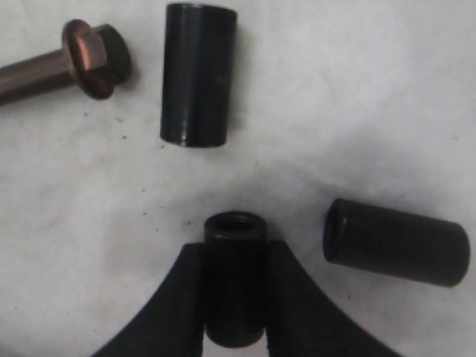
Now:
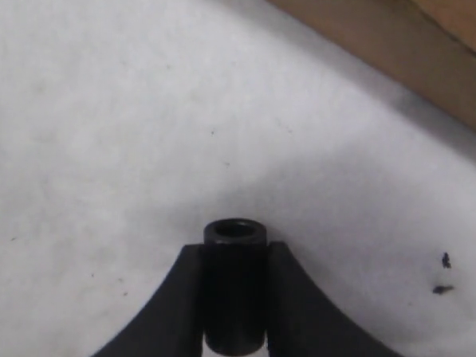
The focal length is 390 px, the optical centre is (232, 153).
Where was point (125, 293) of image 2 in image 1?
[119, 129]
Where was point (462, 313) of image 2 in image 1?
out of view
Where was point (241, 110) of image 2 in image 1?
out of view
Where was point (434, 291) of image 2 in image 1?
out of view
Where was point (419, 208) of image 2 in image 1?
[469, 9]
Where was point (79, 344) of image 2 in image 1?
[69, 192]
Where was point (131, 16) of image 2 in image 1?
out of view
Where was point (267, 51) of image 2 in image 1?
out of view
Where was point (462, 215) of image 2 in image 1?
out of view
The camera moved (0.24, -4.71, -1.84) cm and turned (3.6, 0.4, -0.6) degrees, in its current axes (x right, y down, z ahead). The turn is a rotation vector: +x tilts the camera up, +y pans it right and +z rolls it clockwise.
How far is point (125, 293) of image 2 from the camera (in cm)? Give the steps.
Match in image 1: (119, 129)
Lens distortion: small
With the camera's turn undone = (119, 129) rotated by (-3.6, -0.4, 0.6) degrees = (116, 152)
Disparity in y = 152 - 293 = -141 px
Pixels from centre = 152 - 153 = -1 px
Depth = (focal length * move down - pixels from centre * move ahead) / disparity = (390 * (-4.71) - (-1) * (-1.84)) / (-141) = (-1836.9 - 1.84) / (-141) = -1838.74 / (-141) = 13.0 cm
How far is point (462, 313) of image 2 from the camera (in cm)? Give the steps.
Match in image 1: out of view, so can't triangulate
Estimated depth: about 12.9 cm
